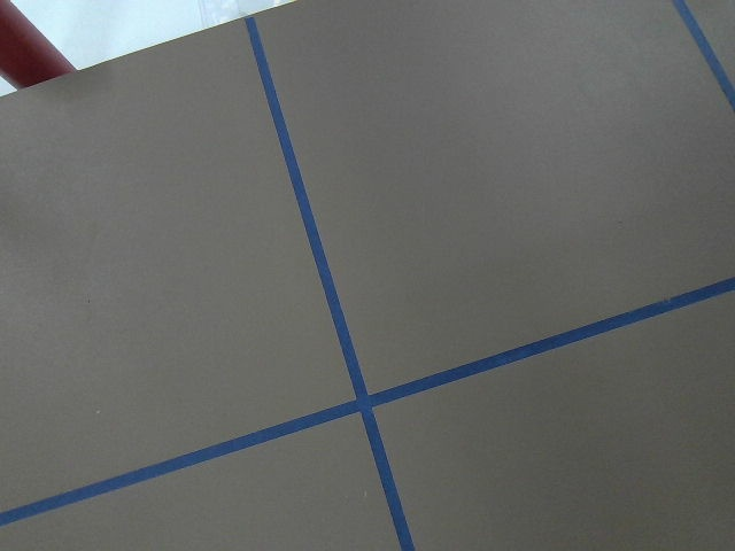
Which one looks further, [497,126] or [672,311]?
[497,126]

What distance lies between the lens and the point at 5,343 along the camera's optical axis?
1.559 ft

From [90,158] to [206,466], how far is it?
0.309m

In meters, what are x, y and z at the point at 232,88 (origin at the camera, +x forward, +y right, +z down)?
(0.517, -0.131, -0.184)

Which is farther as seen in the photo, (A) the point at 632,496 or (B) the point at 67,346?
(B) the point at 67,346

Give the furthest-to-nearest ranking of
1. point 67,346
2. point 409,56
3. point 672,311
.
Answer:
point 409,56 → point 67,346 → point 672,311

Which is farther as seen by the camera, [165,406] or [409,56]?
[409,56]

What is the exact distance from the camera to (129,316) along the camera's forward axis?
0.473 metres

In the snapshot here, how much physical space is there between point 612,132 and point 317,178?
0.882ft

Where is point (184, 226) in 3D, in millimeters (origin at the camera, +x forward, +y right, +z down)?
(488, -168, -47)

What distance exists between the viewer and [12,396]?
1.521 ft

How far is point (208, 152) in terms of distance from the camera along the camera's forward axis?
50.4 cm

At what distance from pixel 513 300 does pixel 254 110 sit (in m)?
0.298

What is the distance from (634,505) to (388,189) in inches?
12.70

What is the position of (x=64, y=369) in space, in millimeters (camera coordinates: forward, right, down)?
(466, -265, 79)

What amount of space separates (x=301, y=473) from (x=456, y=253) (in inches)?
8.84

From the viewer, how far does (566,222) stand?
0.463m

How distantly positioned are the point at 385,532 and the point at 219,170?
345mm

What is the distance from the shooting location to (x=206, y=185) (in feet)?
1.627

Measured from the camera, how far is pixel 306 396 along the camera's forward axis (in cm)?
44.6

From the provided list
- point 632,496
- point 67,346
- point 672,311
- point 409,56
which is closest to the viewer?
point 632,496

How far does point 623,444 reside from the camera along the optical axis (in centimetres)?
41.7

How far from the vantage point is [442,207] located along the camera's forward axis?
0.475m
